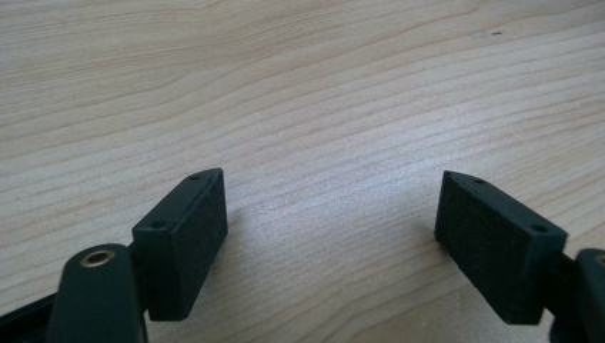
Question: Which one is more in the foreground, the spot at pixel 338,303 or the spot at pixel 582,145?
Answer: spot at pixel 338,303

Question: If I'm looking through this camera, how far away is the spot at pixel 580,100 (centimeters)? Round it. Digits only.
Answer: 14

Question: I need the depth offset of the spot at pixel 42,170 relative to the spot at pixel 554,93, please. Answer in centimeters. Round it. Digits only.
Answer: -2

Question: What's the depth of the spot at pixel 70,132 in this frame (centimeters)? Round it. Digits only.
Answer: 13

